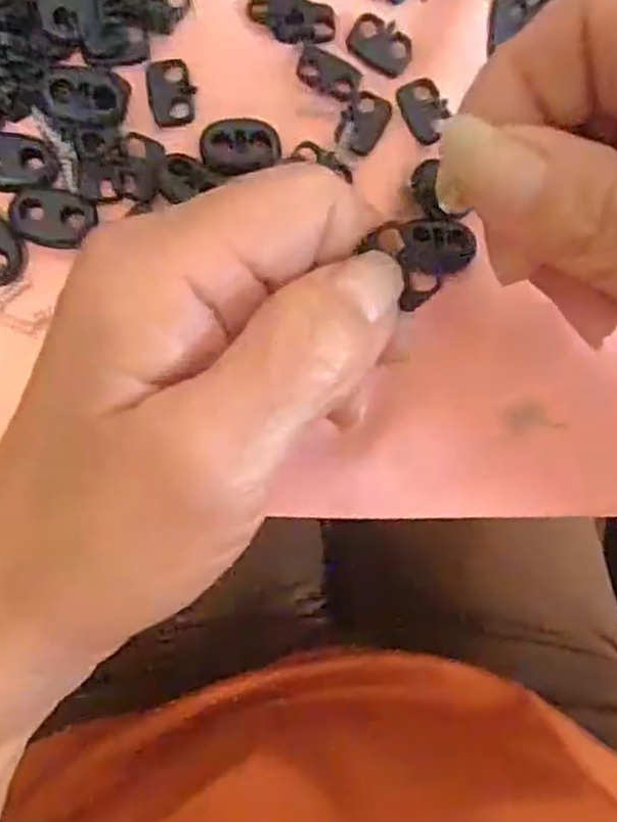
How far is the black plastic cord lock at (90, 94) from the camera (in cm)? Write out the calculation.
Endpoints: (40, 97), (130, 97)
Actual size ≈ 2.3 cm
Size in pixels = 130 - 40 = 90 px
Focal length ≈ 740 px
Depth = focal length * actual size / size in pixels = 740 * 2.3 / 90 = 18.9 cm
